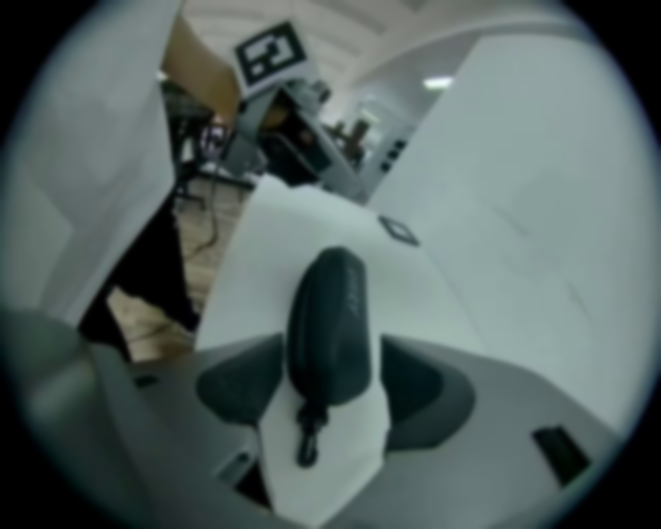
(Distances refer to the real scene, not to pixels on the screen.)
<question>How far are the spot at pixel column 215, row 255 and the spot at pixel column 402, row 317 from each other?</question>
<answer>45.3 inches</answer>
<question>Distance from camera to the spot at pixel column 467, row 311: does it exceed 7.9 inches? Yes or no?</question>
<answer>yes</answer>
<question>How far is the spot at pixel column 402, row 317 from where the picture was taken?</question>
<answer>9.6 inches</answer>
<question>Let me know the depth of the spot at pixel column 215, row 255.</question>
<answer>37.0 inches</answer>
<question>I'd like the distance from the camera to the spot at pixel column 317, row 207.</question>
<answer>14.9 inches</answer>
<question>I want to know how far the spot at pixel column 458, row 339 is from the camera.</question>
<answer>10.6 inches</answer>
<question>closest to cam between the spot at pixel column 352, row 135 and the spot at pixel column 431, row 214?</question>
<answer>the spot at pixel column 431, row 214</answer>
